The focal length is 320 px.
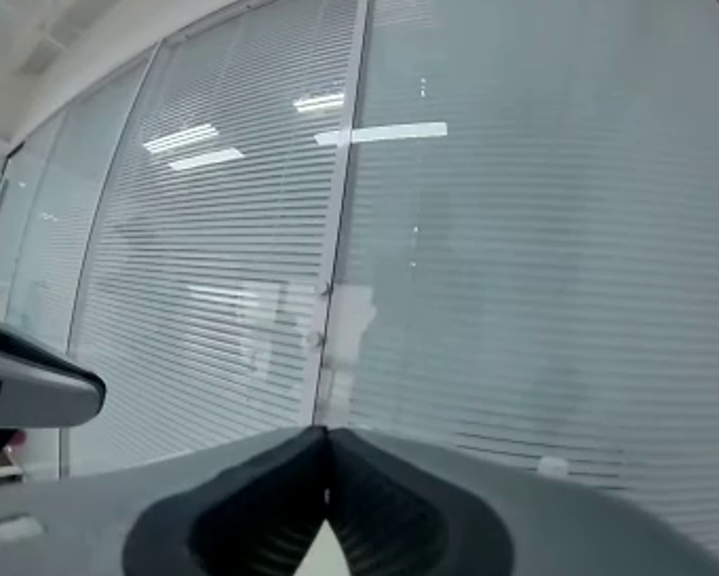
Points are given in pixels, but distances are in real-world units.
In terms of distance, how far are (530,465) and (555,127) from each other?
0.651 m

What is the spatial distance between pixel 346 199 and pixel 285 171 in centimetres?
20.1

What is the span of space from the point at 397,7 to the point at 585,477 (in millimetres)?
1228

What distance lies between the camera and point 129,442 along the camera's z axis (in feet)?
2.554

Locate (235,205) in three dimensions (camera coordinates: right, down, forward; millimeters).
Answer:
(-334, -223, 798)

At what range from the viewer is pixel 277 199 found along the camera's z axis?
0.758 metres

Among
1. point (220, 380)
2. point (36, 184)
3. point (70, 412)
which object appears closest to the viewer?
point (70, 412)

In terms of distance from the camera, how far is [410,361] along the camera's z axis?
23.67 inches

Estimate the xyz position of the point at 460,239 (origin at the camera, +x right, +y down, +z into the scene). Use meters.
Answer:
(0.198, -0.093, 0.610)

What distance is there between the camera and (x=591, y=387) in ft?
1.621

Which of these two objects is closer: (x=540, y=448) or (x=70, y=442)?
(x=540, y=448)

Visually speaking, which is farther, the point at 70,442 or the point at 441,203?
the point at 70,442

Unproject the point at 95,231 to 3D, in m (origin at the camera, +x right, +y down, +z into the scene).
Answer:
(-1.046, -0.221, 1.003)

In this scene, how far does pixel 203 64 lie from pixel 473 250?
1.239 metres

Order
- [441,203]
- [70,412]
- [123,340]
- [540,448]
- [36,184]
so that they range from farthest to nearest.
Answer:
1. [36,184]
2. [123,340]
3. [441,203]
4. [540,448]
5. [70,412]

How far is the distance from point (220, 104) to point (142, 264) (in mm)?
603

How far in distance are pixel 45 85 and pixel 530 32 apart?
13.156 ft

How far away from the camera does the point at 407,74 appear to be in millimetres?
708

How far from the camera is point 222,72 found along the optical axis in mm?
952

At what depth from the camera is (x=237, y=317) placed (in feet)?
2.399

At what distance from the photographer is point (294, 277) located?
70.3cm

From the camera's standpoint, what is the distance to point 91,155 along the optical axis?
1150 mm

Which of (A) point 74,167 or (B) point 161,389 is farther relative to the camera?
(A) point 74,167
